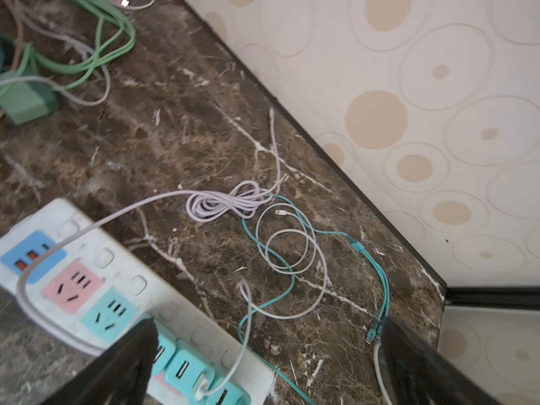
[request] What's the distance to the spot at [138, 328] from the camera position? I need it in metres. Return JSON.
[reply] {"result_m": 0.084}
[request] What's the distance to the spot at [330, 211] from the camera position? I need it in metres. Return JSON.
[reply] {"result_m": 0.425}
[request] What's the distance to the spot at [539, 162] from the camera position? I need it in metres. Return JSON.
[reply] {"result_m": 0.314}
[request] What's the distance to the spot at [518, 159] from the camera position? I need it in metres. Return JSON.
[reply] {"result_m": 0.324}
[request] What's the distance to the spot at [261, 316] from the camera position? I need it in metres. Return JSON.
[reply] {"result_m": 0.312}
